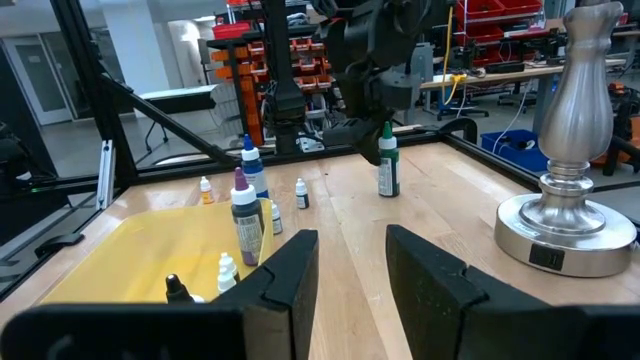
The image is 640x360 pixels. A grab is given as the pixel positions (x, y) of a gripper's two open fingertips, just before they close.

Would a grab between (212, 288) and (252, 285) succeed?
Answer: Yes

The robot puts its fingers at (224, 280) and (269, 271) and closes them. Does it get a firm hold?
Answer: No

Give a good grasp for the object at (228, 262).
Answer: [[214, 290], [250, 284]]

